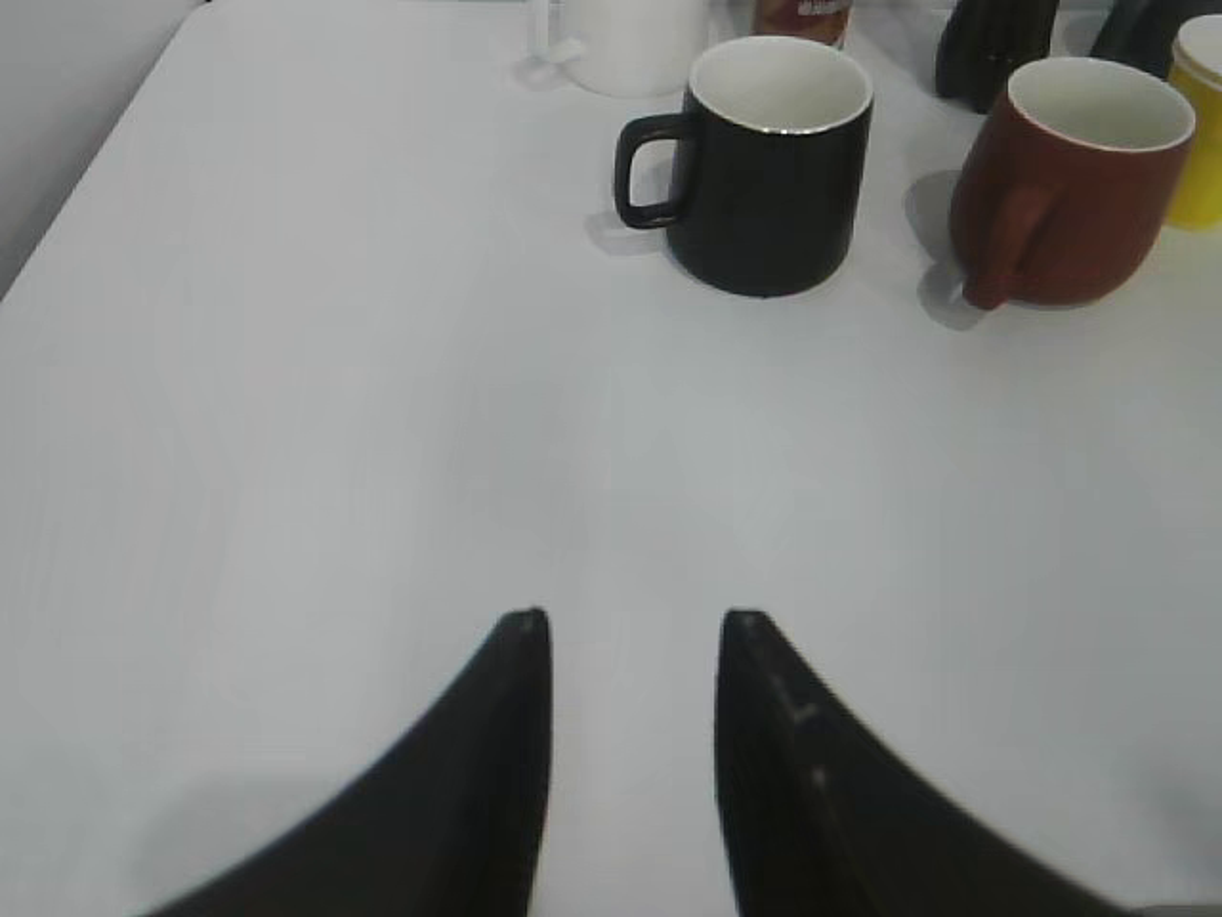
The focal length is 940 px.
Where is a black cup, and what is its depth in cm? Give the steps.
Location: (770, 132)
Endpoints: (618, 140), (859, 181)
Span in pixels = sqrt((859 - 618)^2 + (181 - 140)^2) = 244 px
Real span: about 10.7 cm
Depth = focal length * real span / span in pixels = 940 * 10.7 / 244 = 41.2 cm
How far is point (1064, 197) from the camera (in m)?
0.39
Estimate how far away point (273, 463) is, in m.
0.36
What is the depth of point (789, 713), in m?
0.09
